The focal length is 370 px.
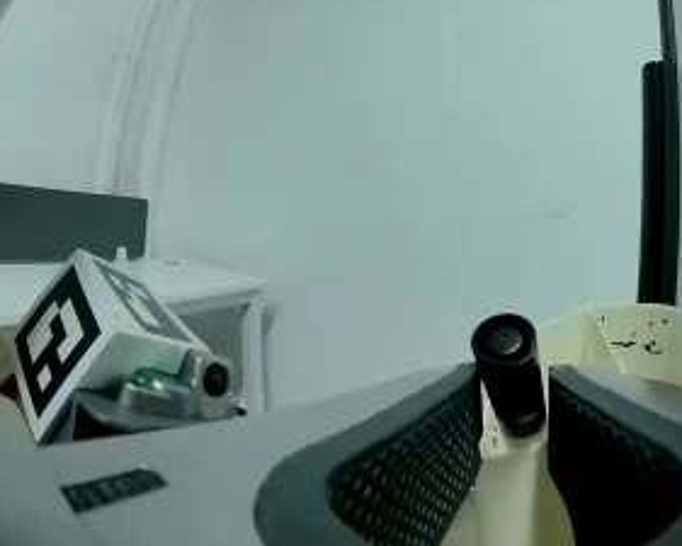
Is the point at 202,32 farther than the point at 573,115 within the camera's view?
Yes

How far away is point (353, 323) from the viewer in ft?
5.586

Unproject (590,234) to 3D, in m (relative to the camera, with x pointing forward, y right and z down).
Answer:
(1.127, 0.892, -0.106)

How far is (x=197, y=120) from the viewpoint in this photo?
208.3 cm

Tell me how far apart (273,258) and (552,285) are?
50.25 inches

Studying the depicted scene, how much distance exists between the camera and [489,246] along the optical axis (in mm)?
1339

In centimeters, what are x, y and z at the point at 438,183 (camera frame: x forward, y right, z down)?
(140.9, 37.1, -35.2)

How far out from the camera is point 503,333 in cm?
9.7

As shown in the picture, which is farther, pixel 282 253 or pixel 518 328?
pixel 282 253

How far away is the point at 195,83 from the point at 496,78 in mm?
1746

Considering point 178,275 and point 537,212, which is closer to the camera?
point 537,212

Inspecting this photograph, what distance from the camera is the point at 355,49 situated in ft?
5.031

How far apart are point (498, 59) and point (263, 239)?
1372 millimetres

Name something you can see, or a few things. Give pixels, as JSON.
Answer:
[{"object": "whiteboard marker", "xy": [515, 518]}]

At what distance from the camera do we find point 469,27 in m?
1.242

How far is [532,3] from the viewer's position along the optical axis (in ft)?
3.553

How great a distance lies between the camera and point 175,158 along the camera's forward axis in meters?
2.154

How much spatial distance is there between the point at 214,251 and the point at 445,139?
4.423 ft
